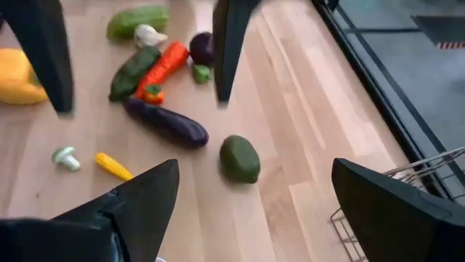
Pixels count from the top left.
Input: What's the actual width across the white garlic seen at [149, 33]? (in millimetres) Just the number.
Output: 55
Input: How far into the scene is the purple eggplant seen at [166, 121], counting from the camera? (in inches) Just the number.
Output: 14.1
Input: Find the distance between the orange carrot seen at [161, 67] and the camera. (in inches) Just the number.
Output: 16.7
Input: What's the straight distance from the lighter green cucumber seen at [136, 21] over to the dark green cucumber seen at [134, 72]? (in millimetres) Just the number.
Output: 126
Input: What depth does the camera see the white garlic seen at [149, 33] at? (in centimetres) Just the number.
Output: 44.7
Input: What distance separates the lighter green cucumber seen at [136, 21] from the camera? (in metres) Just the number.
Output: 0.462
